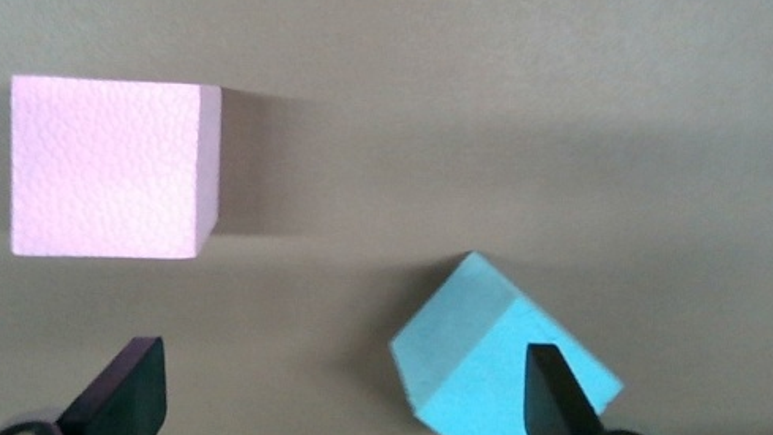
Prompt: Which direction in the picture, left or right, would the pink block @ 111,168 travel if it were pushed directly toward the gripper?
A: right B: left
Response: A

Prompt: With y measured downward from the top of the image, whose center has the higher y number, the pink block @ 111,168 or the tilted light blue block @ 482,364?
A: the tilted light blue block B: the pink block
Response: A

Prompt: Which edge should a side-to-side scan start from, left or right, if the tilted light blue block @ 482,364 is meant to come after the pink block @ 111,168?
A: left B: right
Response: A

